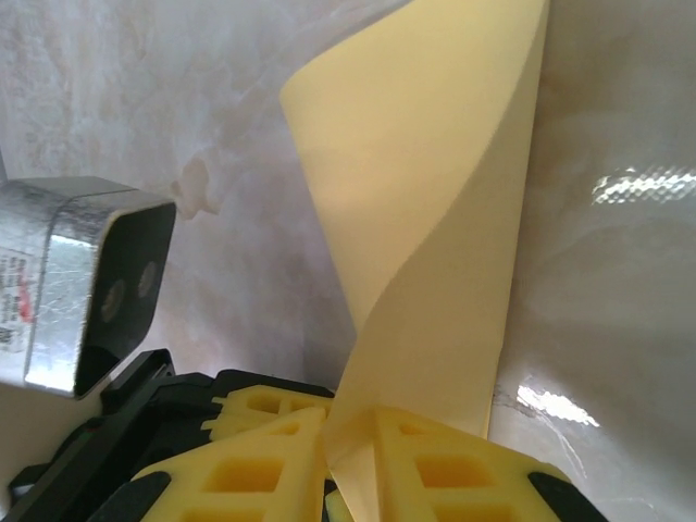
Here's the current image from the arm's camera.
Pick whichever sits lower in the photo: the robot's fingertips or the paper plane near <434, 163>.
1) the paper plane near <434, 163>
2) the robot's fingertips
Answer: 2) the robot's fingertips
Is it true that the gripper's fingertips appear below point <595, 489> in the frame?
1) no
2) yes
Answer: 1) no
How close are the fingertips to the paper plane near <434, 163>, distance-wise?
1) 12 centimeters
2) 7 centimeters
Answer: 2) 7 centimeters
